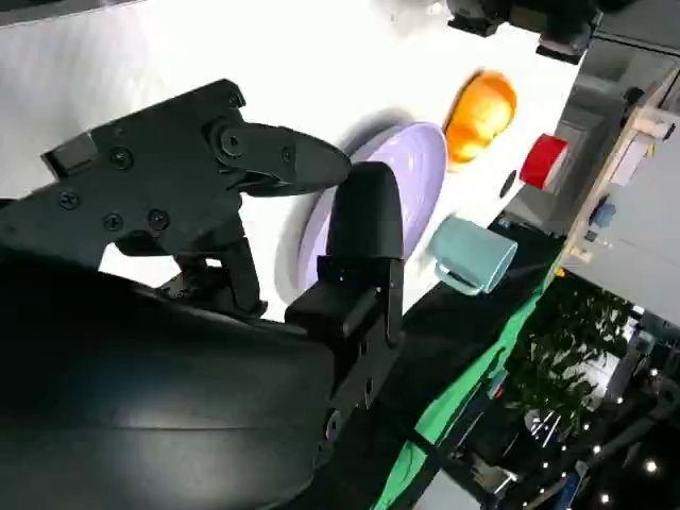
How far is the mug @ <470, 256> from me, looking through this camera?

Roughly 55.8 centimetres

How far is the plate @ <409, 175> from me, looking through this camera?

Roughly 40.0 centimetres

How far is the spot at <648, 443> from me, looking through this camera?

Roughly 452.3 centimetres

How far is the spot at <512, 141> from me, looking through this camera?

Roughly 65.1 centimetres

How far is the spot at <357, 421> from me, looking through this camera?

Roughly 89.3 centimetres

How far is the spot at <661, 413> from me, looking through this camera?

Roughly 451.0 centimetres

